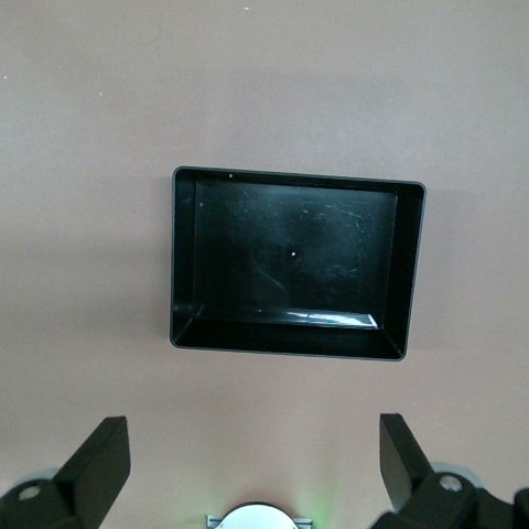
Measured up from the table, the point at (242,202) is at 0.0 cm.
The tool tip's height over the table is 49.7 cm.
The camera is 64.5 cm above the table.
